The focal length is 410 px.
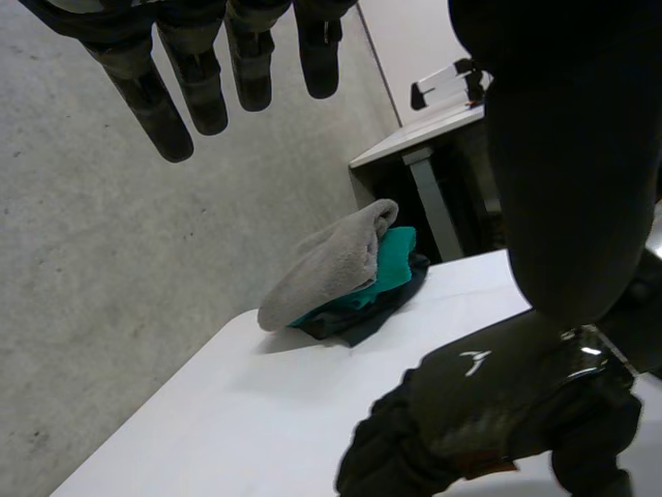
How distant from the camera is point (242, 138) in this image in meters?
1.12

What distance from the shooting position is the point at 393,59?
2.33m

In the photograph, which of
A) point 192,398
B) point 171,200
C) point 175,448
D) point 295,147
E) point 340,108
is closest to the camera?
point 175,448

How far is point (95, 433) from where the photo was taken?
0.61 metres

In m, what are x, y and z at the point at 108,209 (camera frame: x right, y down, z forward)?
(-0.400, -0.076, 0.721)

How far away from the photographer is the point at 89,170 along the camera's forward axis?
2.320 feet

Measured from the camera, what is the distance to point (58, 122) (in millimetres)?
678

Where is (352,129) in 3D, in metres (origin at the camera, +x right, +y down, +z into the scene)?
(0.092, -0.553, 1.841)

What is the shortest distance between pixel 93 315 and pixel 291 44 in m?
1.25

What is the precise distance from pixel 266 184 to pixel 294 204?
0.13 metres

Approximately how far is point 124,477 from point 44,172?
0.48 meters

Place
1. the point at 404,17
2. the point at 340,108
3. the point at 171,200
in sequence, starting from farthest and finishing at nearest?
the point at 404,17
the point at 340,108
the point at 171,200

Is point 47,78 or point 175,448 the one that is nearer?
point 175,448

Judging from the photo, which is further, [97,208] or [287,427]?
[97,208]

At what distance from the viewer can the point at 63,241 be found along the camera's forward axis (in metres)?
0.64

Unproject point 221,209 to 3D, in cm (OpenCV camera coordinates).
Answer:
(-26.5, -10.2, 97.7)

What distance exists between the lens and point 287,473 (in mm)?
412

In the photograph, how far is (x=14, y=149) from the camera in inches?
24.13

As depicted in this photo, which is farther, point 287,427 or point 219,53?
point 219,53

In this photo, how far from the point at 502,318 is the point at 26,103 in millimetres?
781

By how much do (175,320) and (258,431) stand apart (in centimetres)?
37.5

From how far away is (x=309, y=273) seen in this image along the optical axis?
0.59 metres

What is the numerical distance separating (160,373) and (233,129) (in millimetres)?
655
